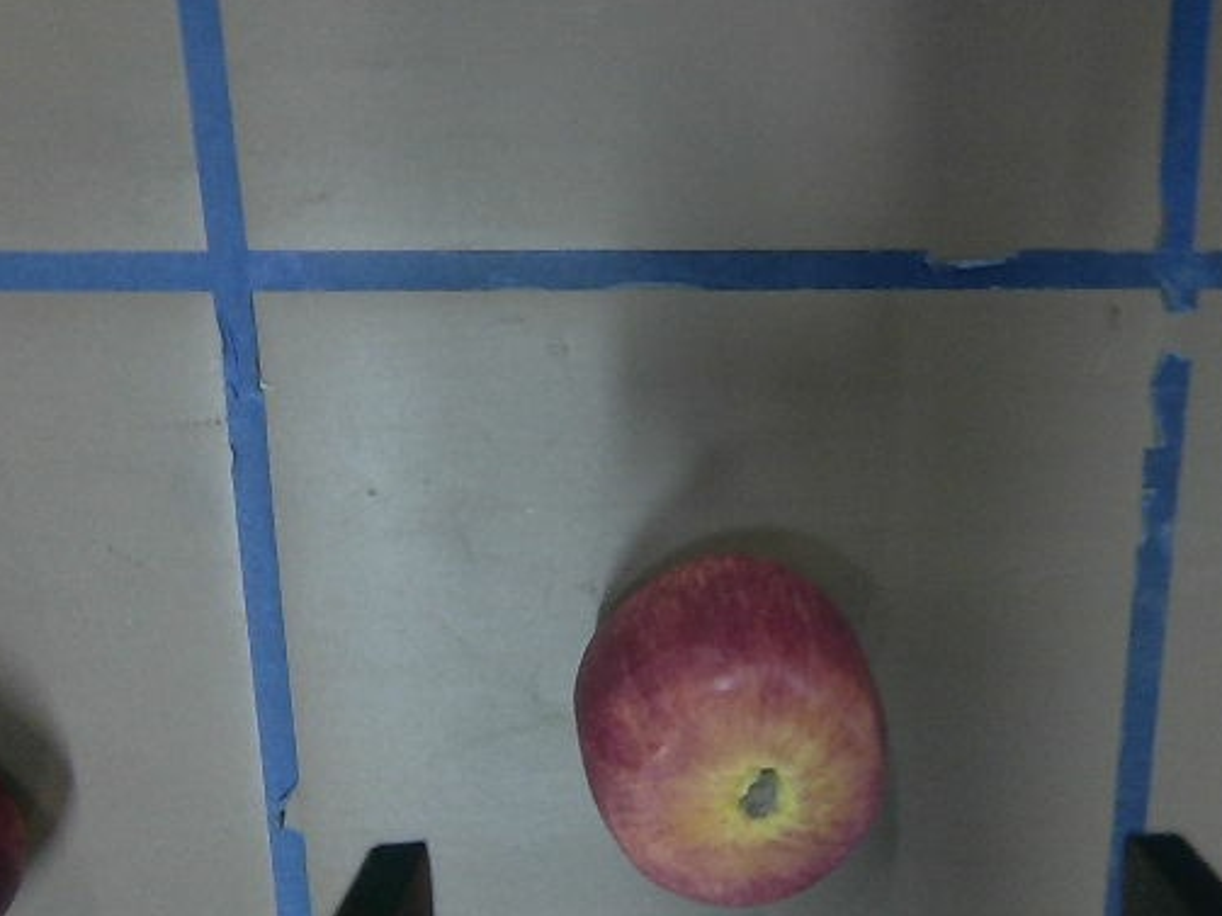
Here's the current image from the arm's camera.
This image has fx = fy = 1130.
Question: How wide does the apple at (727, 703) measure?
Answer: 0.070 m

Question: Estimate the distance from the camera to the apple at (727, 703).
Answer: 0.245 m

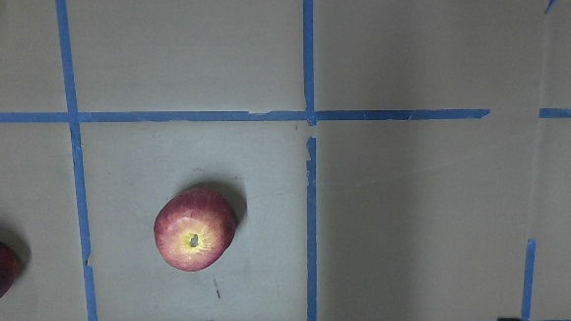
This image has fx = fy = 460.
Question: Estimate the distance from the camera to the apple at (195, 224).
Answer: 0.421 m

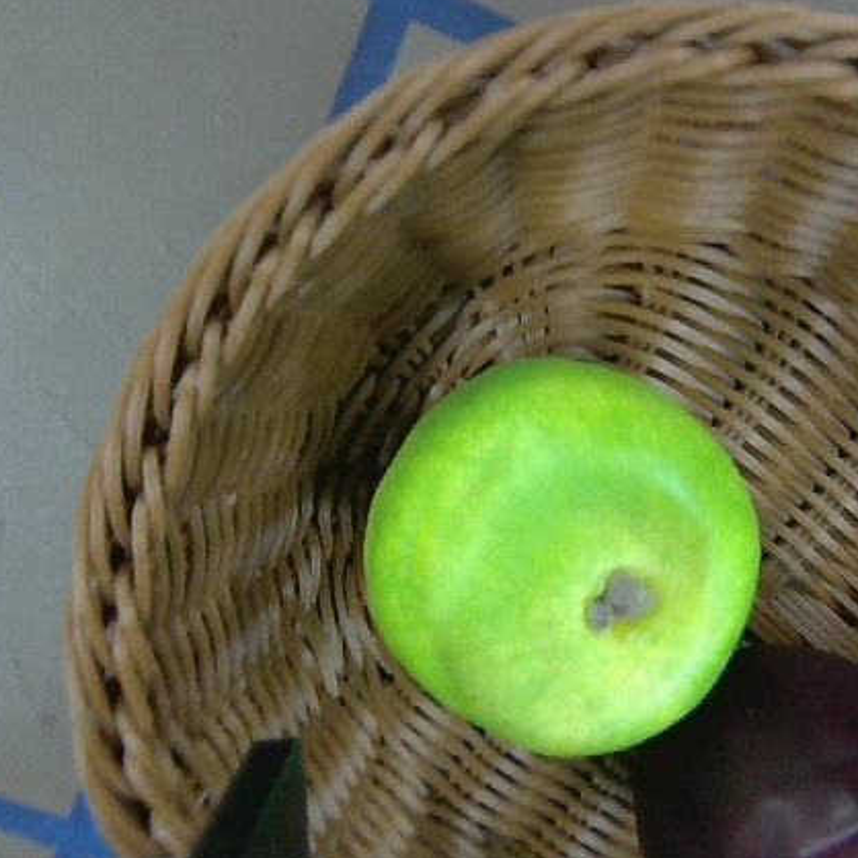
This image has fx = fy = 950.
Question: Estimate the distance from the camera to the apple at (563, 544).
Answer: 0.180 m

